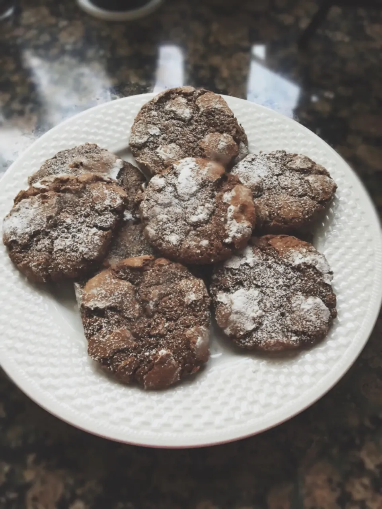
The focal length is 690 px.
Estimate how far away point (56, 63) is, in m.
0.554
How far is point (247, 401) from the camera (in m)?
0.365
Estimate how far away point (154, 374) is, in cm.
36.6
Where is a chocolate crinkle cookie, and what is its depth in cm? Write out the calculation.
Pixel: (147, 321)
Opposite edges: (98, 274), (197, 370)
Apparent size = √((197 - 98)² + (370 - 274)²) = 138 px
Physical size ≈ 7.6 cm
Depth = focal length · physical size / apparent size = 690 · 7.6 / 138 = 38.0 cm
